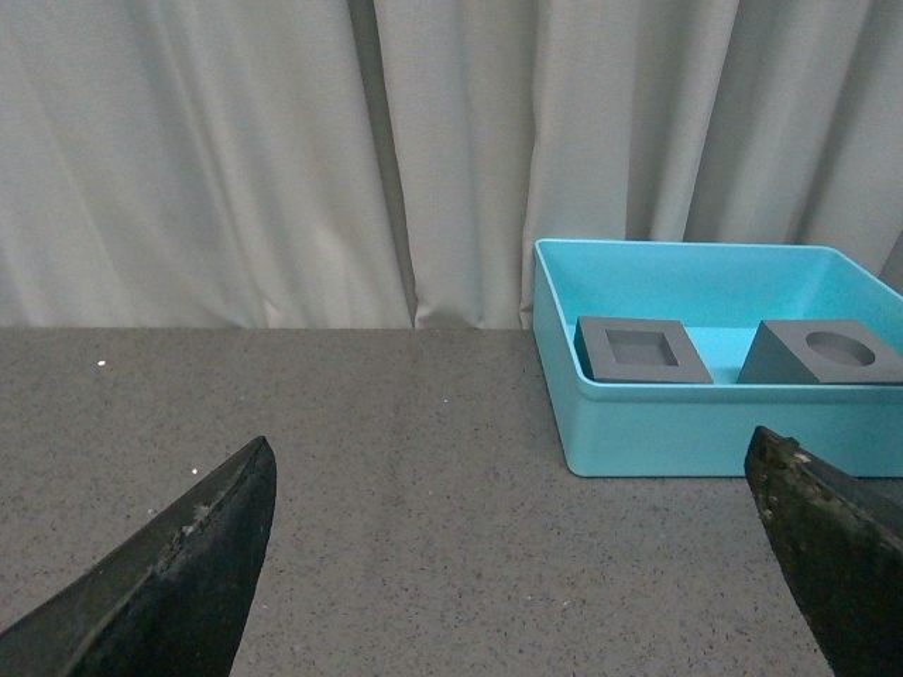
**In this picture, how far from the camera is the blue box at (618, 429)? Give it in centimetres.**
41.3

**In this picture, how far from the camera is the square-recess cube at (618, 349)? Give it in centimetres.**
47.6

**Should the hand be moved left or right to match up with the blue box?**
right

